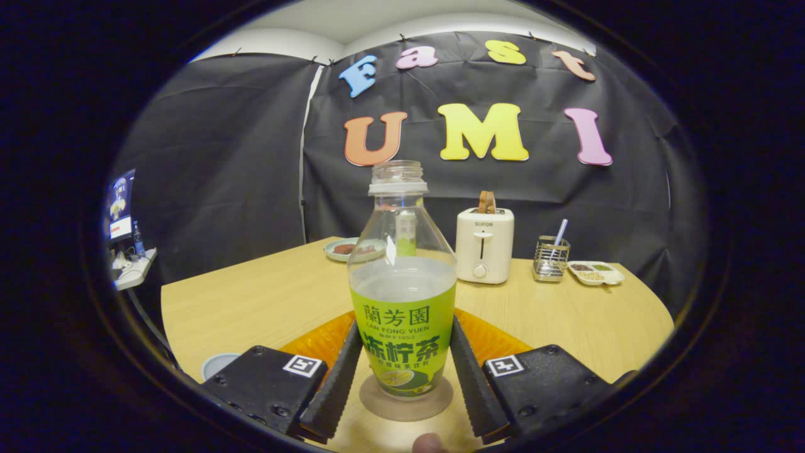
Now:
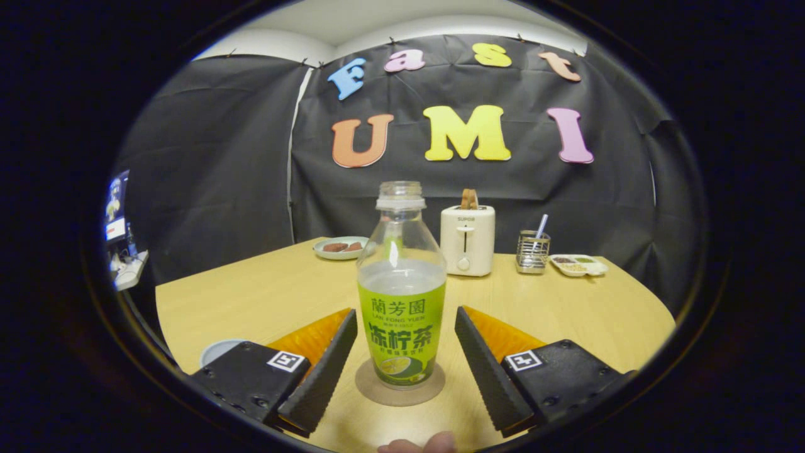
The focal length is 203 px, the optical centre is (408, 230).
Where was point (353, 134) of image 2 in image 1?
[366, 132]
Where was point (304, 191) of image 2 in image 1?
[316, 190]
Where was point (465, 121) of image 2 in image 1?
[481, 119]
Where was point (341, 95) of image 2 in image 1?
[353, 93]
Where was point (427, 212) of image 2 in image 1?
[440, 211]
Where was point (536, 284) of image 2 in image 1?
[553, 292]
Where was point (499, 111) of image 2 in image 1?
[516, 109]
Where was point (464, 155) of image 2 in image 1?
[481, 154]
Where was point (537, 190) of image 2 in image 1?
[555, 192]
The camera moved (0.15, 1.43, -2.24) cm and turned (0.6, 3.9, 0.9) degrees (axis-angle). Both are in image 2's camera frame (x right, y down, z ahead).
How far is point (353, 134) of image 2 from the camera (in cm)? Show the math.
Match in image 1: (366, 132)
Lens distortion: too large to triangulate
Estimated depth ≈ 82.6 cm
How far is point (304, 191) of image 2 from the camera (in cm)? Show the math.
Match in image 1: (316, 190)
Lens distortion: too large to triangulate
Estimated depth ≈ 95.5 cm
